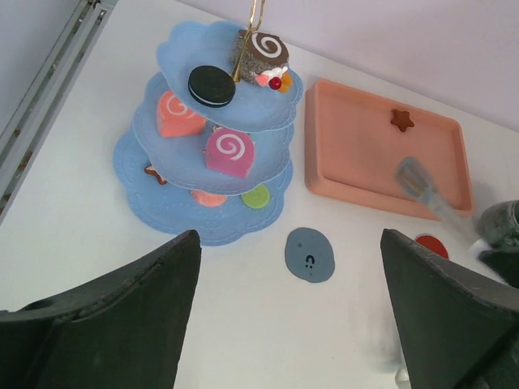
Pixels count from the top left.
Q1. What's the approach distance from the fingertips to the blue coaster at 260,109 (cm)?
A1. approximately 22.0 centimetres

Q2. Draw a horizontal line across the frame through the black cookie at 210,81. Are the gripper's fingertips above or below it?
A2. below

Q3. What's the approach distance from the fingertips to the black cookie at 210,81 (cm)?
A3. approximately 22.4 centimetres

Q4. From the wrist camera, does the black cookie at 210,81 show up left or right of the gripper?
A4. left

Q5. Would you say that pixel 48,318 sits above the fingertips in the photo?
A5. no

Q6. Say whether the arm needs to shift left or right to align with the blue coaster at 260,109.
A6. left

